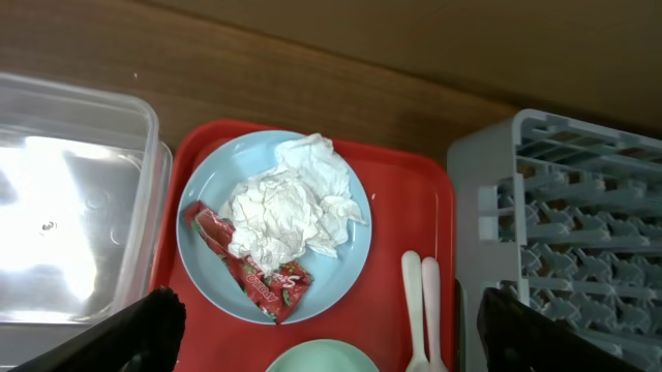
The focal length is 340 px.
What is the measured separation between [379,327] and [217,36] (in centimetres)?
35.5

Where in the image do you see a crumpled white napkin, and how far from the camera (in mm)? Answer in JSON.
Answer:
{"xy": [279, 207], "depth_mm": 340}

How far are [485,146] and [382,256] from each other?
0.159 m

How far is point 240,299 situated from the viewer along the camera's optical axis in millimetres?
311

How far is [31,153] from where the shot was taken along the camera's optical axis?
0.286 meters

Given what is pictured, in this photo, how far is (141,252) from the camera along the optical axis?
11.41 inches

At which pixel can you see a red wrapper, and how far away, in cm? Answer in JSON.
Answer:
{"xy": [271, 284], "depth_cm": 31.6}

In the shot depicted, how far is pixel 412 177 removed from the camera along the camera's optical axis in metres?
0.387

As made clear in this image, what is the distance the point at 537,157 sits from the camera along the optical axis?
0.416 meters

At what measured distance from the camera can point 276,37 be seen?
38.6 centimetres

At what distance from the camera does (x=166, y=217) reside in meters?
0.295

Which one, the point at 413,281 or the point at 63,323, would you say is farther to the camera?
the point at 413,281

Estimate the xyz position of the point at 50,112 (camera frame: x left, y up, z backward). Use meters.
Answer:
(0.226, 0.060, -0.267)

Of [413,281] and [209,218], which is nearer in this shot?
[209,218]

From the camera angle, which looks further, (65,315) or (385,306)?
(385,306)

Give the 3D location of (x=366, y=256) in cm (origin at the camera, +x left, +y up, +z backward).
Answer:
(-3.5, -6.9, -33.3)

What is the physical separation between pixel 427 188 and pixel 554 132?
14.2cm

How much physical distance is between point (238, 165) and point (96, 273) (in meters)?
0.151

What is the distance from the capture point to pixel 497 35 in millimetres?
351
